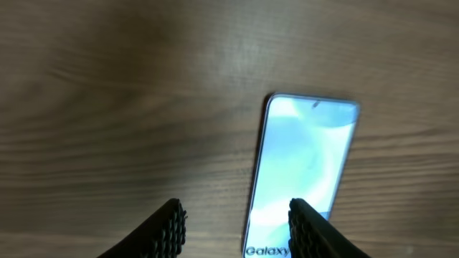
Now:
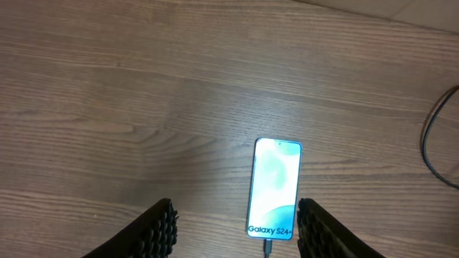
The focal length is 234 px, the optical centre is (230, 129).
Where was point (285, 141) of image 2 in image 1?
[325, 100]
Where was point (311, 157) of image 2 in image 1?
[369, 127]
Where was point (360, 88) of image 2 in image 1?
out of view
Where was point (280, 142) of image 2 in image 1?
[315, 103]
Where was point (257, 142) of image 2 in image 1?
[269, 104]
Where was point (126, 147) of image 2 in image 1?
out of view
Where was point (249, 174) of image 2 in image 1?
[248, 164]
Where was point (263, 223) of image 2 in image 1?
[272, 241]
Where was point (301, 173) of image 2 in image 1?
[348, 156]
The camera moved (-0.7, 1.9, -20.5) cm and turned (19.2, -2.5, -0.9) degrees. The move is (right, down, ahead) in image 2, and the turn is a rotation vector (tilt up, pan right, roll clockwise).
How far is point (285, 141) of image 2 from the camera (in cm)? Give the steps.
Same point in image 1: (325, 100)
Lens distortion: small
Corrected for the turn = (325, 100) rotated by (-19.2, 2.5, 0.9) degrees = (339, 181)
Shift in x = 339 - 285 = 54 px
Pixels from centre = 339 - 230 = 109 px
Depth = (focal length * move right - pixels from centre * move ahead) / shift = (234 * (-0.7) - 109 * (-20.5)) / 54 = (-163.8 - (-2234.5)) / 54 = 2070.7 / 54 = 38.3 cm
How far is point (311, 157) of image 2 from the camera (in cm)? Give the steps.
Same point in image 1: (369, 127)
Lens distortion: small
Corrected for the turn = (369, 127) rotated by (-19.2, 2.5, 0.9) degrees = (391, 212)
Shift in x = 391 - 311 = 80 px
Pixels from centre = 391 - 230 = 161 px
Depth = (focal length * move right - pixels from centre * move ahead) / shift = (234 * (-0.7) - 161 * (-20.5)) / 80 = (-163.8 - (-3300.5)) / 80 = 3136.7 / 80 = 39.2 cm
